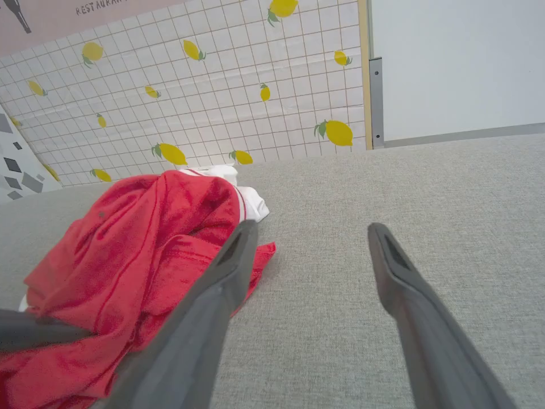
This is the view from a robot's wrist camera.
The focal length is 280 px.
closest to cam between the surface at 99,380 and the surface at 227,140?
the surface at 99,380

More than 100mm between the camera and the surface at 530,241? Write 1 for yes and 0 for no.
1

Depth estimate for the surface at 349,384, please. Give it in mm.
143mm

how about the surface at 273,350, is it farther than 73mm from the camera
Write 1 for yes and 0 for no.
1

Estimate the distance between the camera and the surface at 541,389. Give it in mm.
119mm

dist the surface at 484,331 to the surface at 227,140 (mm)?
901mm

